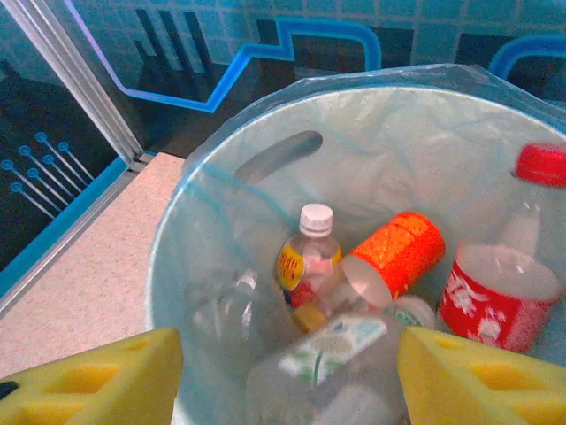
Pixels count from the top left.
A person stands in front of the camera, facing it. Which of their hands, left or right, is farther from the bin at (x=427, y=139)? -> right
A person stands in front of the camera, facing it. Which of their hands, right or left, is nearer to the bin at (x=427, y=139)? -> left
